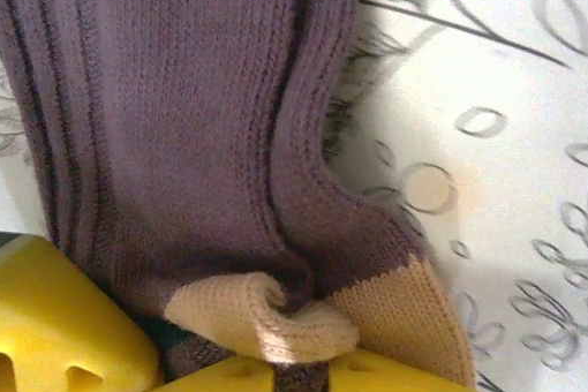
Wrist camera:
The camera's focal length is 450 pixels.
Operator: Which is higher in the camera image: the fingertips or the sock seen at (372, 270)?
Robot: the sock seen at (372, 270)
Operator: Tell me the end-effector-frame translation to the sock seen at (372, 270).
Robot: 1.3 cm right; 2.5 cm up; 0.2 cm back
